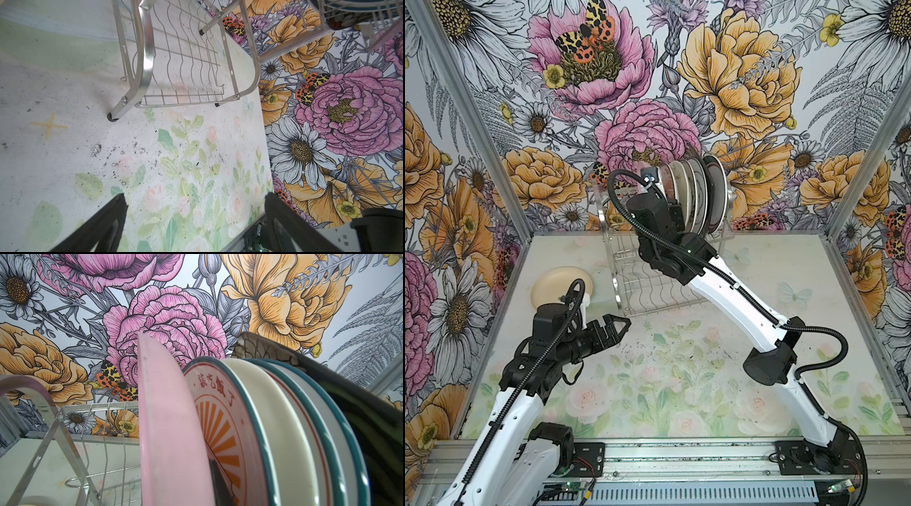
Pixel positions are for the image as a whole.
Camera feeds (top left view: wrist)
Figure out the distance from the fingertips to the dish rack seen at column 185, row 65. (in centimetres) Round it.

roughly 35 cm

